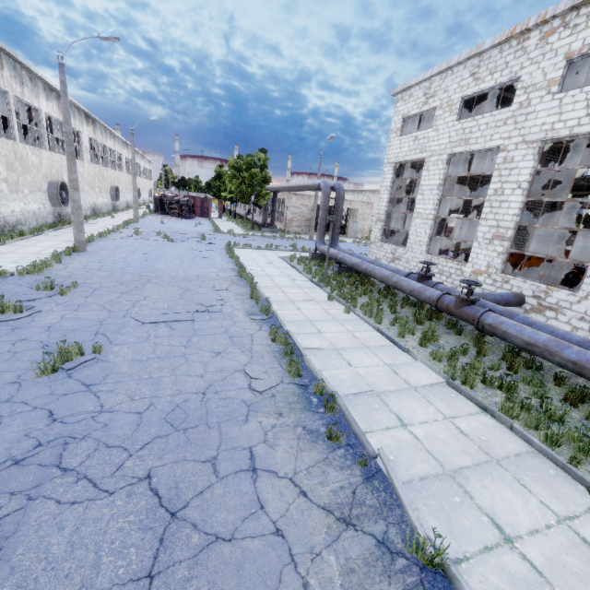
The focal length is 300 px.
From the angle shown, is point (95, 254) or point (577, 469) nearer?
point (577, 469)

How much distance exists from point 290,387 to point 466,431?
133 inches

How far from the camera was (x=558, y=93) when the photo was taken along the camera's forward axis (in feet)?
34.9

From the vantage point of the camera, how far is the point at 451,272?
48.8ft

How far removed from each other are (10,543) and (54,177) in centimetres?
2748

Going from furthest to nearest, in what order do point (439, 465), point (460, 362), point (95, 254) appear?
point (95, 254) → point (460, 362) → point (439, 465)

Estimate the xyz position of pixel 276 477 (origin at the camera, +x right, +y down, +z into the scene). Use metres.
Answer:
(-0.26, 2.55, 4.13)

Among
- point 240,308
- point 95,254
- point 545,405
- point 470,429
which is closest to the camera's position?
point 470,429

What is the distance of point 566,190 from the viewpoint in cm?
2481

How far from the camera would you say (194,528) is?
11.1 ft

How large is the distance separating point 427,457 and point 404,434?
0.52 metres

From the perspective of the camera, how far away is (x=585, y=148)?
2438 cm

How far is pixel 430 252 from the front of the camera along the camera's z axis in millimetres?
17469

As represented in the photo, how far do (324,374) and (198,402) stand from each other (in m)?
2.79

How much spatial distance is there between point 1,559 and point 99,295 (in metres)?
8.43

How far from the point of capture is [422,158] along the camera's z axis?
661 inches

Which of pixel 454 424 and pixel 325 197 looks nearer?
pixel 454 424

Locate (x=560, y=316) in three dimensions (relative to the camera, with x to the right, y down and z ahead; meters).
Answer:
(9.42, 0.77, 10.45)

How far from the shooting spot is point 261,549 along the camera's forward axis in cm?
325

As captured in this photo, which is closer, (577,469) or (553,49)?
(577,469)

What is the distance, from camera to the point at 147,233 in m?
24.3

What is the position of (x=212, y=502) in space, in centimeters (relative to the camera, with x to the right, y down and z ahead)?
(-103, 260, 369)

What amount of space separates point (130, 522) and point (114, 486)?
59 cm
